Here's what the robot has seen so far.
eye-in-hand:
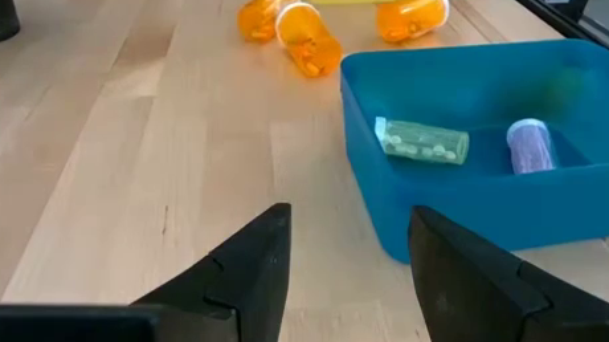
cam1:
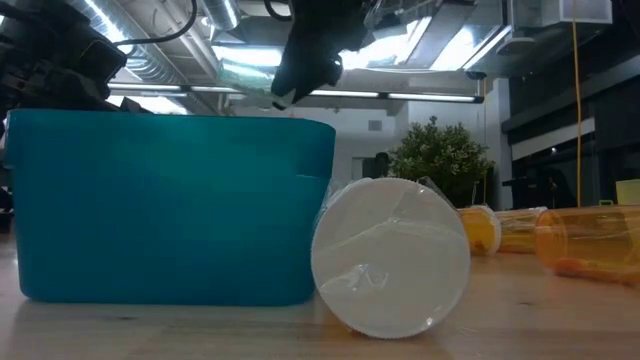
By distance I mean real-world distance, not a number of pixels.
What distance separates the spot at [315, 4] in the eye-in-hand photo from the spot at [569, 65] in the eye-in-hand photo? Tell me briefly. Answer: Approximately 30.8 centimeters.
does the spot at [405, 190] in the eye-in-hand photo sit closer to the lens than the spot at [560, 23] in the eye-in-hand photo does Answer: yes
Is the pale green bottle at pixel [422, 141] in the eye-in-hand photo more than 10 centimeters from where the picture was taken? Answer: yes
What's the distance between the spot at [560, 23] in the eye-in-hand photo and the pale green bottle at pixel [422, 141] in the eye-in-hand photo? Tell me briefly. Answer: Approximately 31.3 centimeters.
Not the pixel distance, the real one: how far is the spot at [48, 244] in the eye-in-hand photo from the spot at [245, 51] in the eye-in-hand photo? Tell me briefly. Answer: roughly 25.5 centimeters
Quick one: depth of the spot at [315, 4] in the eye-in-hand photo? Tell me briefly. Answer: Roughly 51.5 centimeters from the viewpoint.
